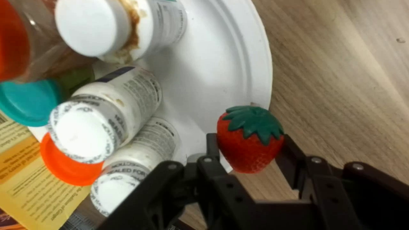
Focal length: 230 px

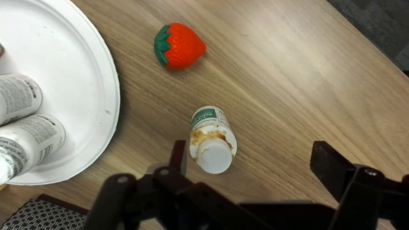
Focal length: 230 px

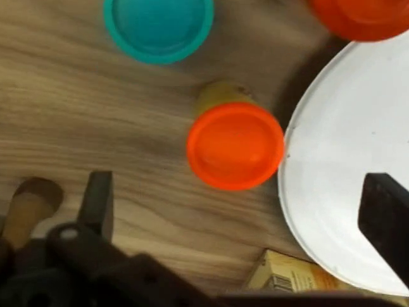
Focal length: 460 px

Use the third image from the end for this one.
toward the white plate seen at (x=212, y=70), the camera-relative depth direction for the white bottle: farther
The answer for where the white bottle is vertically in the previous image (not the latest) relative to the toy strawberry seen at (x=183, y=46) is down.
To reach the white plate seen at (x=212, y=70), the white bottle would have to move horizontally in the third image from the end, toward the right.
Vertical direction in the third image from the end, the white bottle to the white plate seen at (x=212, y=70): up.
